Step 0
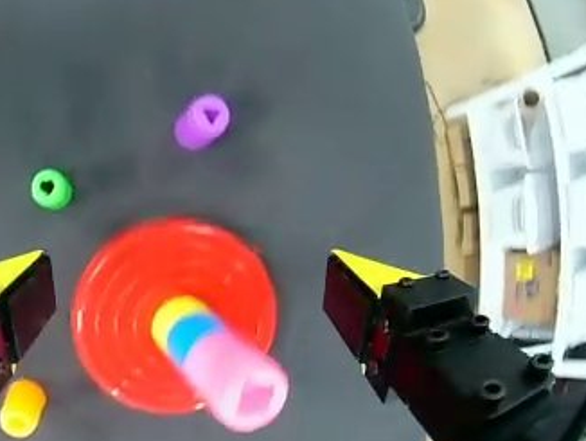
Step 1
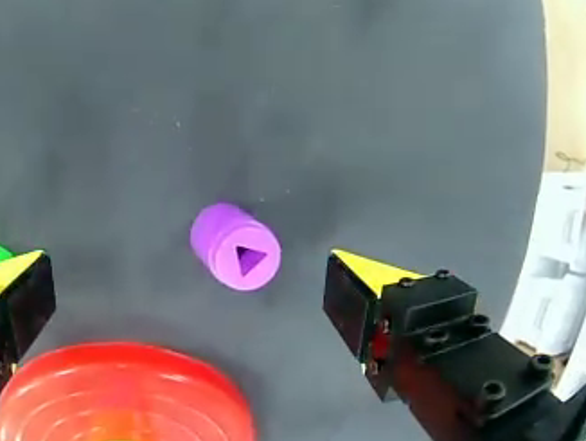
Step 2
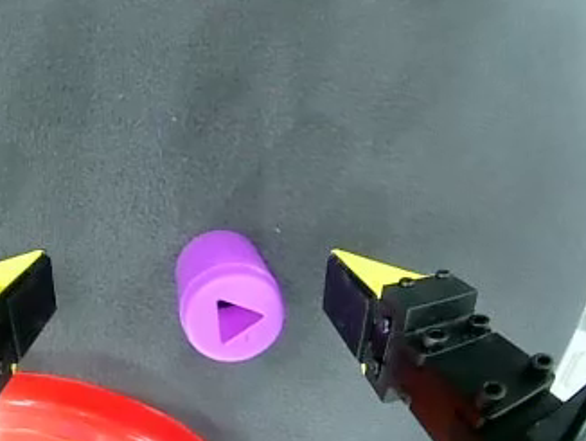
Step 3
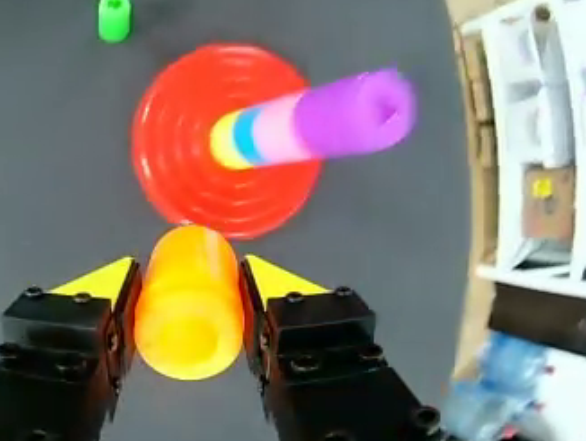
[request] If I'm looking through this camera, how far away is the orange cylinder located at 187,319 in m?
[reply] 0.092
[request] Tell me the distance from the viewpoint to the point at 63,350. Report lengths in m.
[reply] 0.071
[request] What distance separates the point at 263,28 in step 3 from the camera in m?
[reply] 0.326
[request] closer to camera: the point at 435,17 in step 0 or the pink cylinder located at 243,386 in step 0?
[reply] pink cylinder located at 243,386 in step 0
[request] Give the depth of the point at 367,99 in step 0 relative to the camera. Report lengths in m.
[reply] 0.407
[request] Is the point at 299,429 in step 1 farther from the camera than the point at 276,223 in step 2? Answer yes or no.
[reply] Yes.
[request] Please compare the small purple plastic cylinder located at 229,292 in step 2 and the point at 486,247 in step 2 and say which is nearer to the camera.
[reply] small purple plastic cylinder located at 229,292 in step 2
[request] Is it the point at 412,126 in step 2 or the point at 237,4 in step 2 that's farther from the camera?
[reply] point at 412,126 in step 2
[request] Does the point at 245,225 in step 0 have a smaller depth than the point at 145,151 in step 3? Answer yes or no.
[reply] No.
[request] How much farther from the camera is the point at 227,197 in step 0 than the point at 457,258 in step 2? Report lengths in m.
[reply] 0.145
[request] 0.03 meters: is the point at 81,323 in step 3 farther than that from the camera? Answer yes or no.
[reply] Yes.
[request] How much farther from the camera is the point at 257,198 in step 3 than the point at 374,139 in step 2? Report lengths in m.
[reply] 0.161
